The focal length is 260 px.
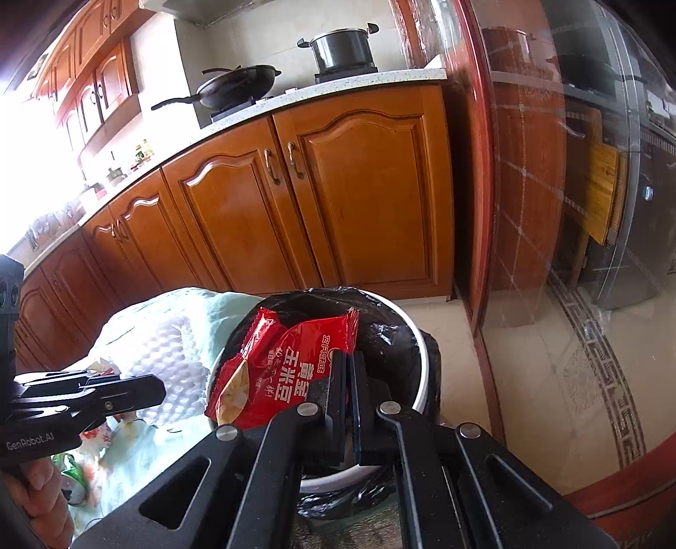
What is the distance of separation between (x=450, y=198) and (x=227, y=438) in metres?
0.746

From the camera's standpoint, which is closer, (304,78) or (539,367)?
(539,367)

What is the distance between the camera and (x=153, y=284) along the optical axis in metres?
1.043

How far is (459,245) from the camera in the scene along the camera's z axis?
2.608ft

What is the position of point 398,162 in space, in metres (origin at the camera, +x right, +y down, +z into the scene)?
(0.146, -0.337, 0.620)

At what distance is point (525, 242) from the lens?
0.371 m

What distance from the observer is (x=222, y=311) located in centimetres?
35.8

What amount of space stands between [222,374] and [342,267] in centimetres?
75.3

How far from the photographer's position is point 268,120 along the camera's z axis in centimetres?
57.2

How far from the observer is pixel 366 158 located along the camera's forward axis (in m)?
0.623

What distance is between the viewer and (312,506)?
5.37 inches

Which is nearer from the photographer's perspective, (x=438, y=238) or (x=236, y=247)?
(x=438, y=238)

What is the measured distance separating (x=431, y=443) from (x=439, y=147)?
0.693 metres

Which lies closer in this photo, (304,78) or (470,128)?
(470,128)

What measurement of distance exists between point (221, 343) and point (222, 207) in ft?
2.013

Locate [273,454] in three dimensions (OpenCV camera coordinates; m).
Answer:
(-0.018, 0.043, 0.057)

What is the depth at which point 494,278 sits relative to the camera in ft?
1.875

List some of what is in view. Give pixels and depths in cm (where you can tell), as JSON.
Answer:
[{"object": "foam net", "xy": [169, 351]}, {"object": "red corn snack packet", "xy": [287, 363], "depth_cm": 12.7}]
